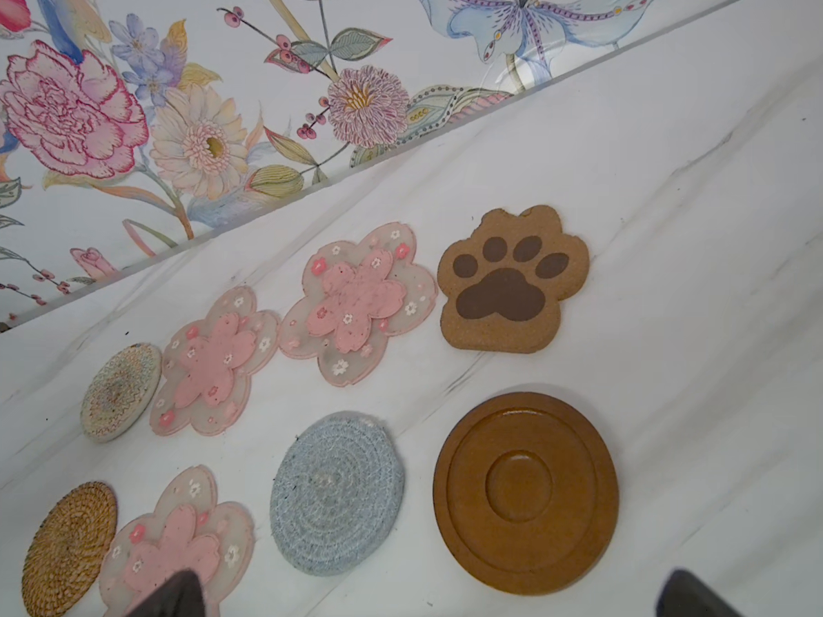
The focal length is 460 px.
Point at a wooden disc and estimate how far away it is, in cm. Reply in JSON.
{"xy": [523, 471], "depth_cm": 28.0}
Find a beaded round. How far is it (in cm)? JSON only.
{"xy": [123, 385], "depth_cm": 49.1}
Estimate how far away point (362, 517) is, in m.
0.311
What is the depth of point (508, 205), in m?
0.393
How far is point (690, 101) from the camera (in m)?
0.364
